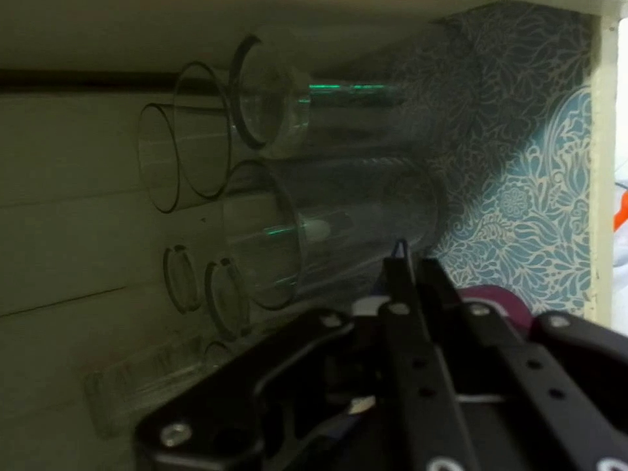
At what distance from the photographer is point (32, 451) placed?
14.90 inches

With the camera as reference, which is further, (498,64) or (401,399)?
(498,64)

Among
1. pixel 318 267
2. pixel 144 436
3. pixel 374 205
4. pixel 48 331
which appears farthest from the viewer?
pixel 48 331

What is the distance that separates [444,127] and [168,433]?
0.922ft

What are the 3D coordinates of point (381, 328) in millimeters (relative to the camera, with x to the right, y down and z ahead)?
(17, 23, 118)

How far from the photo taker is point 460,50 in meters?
0.294

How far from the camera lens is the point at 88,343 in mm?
397

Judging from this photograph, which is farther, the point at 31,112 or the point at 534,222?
the point at 31,112

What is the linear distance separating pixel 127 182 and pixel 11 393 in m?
0.185

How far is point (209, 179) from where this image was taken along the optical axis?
324 mm

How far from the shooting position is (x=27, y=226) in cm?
37.0

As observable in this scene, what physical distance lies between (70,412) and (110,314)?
83mm

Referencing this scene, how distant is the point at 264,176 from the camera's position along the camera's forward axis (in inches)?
10.14

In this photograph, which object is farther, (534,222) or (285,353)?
(534,222)

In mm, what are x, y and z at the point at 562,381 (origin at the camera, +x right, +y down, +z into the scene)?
(48, 28, 91)

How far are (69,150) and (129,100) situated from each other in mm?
65

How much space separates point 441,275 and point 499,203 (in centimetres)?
16.5

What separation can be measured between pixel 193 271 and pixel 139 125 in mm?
129

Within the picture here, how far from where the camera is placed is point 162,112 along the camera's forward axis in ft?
1.170

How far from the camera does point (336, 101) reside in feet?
0.845

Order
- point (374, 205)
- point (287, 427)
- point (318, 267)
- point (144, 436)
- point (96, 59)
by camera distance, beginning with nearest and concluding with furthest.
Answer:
point (144, 436) → point (287, 427) → point (318, 267) → point (374, 205) → point (96, 59)

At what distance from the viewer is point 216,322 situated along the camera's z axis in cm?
34.2

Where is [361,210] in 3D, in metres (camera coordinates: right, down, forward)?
(0.028, -0.015, 0.286)
